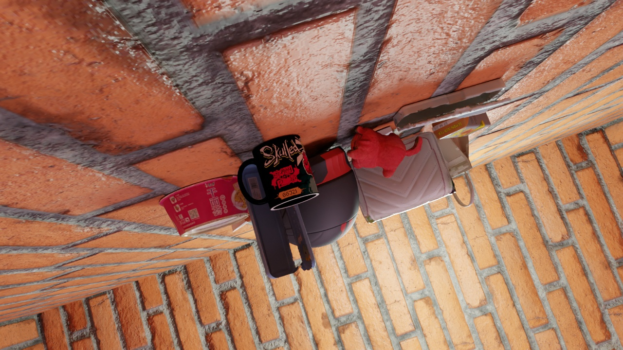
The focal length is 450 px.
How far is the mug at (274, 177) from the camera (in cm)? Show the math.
Edge pixels: (239, 186), (309, 163)
True size ≈ 11.8 cm
Size in the image = √((309 − 239)² + (186 − 163)²) = 74 px
Depth = focal length × true size / size in the image = 450 × 11.8 / 74 = 71.8 cm
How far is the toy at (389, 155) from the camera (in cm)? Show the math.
Edge pixels: (351, 140), (418, 152)
True size ≈ 12.1 cm
Size in the image = √((418 − 351)² + (152 − 140)²) = 68 px
Depth = focal length × true size / size in the image = 450 × 12.1 / 68 = 80.1 cm
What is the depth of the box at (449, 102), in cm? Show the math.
Edge pixels: (393, 120), (504, 87)
True size ≈ 20.5 cm
Size in the image = √((504 − 393)² + (120 − 87)²) = 116 px
Depth = focal length × true size / size in the image = 450 × 20.5 / 116 = 79.5 cm
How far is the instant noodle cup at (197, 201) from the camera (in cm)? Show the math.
Edge pixels: (169, 217), (242, 195)
True size ≈ 15.0 cm
Size in the image = √((242 − 169)² + (217 − 195)²) = 76 px
Depth = focal length × true size / size in the image = 450 × 15.0 / 76 = 88.8 cm
